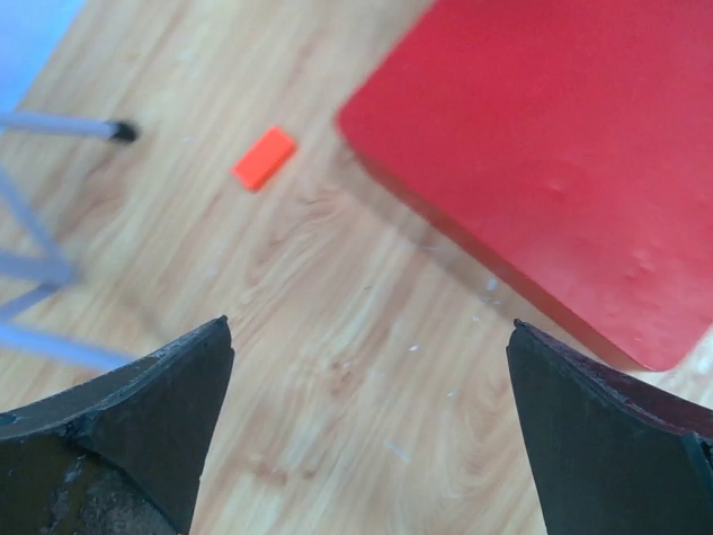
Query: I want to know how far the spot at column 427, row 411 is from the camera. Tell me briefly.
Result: Approximately 33.1 cm.
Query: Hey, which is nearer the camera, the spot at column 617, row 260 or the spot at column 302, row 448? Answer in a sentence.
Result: The spot at column 617, row 260 is the nearer one.
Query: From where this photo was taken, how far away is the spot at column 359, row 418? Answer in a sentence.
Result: I'd say 34.2 cm.
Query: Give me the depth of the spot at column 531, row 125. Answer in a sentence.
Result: I'd say 28.4 cm.
